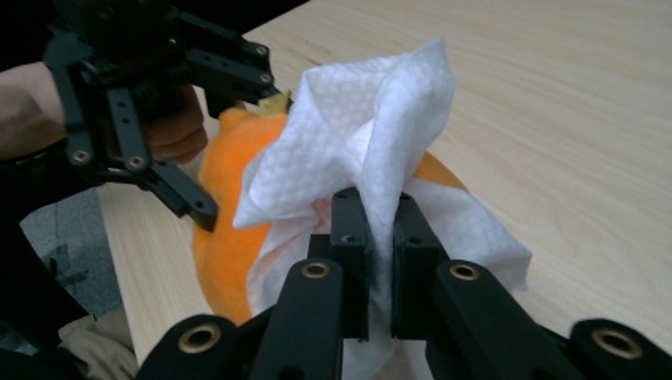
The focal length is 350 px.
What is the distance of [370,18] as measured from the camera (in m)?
0.446

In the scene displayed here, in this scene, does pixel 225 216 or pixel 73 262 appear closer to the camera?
pixel 225 216

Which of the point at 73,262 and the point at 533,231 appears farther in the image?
the point at 73,262

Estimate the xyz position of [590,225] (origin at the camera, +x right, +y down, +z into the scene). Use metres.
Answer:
(0.147, 0.021, 0.197)

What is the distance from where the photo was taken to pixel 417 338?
0.258ft

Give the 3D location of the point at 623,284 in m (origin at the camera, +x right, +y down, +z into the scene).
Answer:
(0.146, 0.048, 0.173)

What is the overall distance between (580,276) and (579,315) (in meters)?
0.022

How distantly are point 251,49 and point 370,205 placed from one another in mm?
153

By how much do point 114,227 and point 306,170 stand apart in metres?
0.259

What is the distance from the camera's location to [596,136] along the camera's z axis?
0.238 metres

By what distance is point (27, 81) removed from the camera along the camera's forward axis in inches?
8.86

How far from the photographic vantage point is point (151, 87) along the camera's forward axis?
180 millimetres

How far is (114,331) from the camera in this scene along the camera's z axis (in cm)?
33.4

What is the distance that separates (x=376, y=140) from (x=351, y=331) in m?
0.047

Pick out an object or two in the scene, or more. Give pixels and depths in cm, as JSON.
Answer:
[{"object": "white wipe", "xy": [357, 129], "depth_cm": 10.4}]

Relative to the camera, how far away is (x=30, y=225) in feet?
4.505

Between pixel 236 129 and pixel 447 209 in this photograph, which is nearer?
pixel 447 209

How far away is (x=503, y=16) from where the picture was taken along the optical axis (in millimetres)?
373
